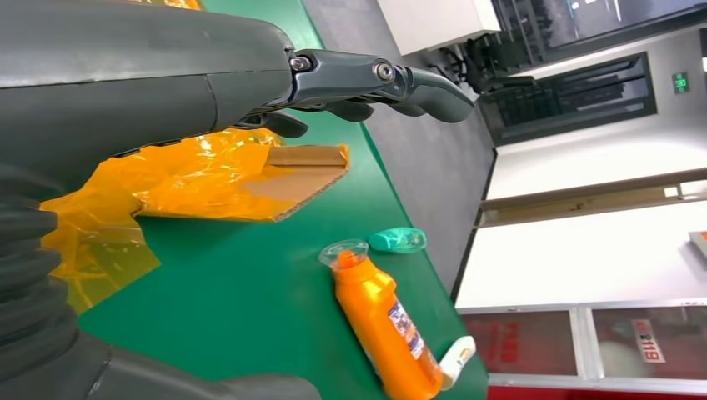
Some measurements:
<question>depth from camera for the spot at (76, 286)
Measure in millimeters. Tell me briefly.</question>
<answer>The depth at the spot at (76, 286) is 238 mm.</answer>
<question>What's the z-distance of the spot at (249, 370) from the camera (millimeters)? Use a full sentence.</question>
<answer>From the viewpoint of this photo, the spot at (249, 370) is 348 mm away.</answer>
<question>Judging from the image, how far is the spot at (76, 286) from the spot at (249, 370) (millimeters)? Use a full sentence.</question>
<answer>The vector from the spot at (76, 286) to the spot at (249, 370) has a length of 176 mm.</answer>
